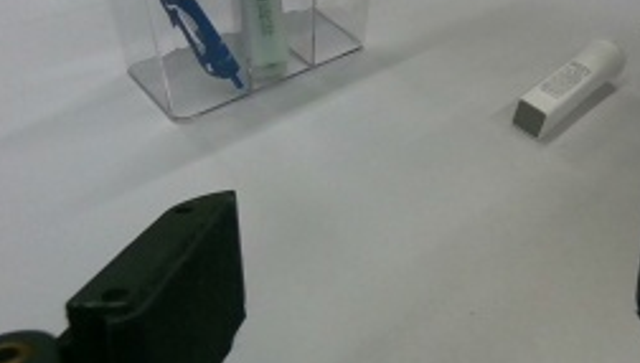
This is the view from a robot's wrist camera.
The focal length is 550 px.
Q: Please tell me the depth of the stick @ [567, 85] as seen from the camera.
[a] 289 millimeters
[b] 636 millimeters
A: [a]
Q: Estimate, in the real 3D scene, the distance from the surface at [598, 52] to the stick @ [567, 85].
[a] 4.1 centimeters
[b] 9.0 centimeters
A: [a]
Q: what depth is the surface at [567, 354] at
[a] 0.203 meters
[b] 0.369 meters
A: [a]
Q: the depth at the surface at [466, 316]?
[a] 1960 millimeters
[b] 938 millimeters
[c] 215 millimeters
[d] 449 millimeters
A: [c]
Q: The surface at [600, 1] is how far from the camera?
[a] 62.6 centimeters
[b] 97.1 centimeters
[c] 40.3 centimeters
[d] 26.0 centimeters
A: [c]
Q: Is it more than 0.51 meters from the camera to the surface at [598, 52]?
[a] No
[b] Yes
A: [a]
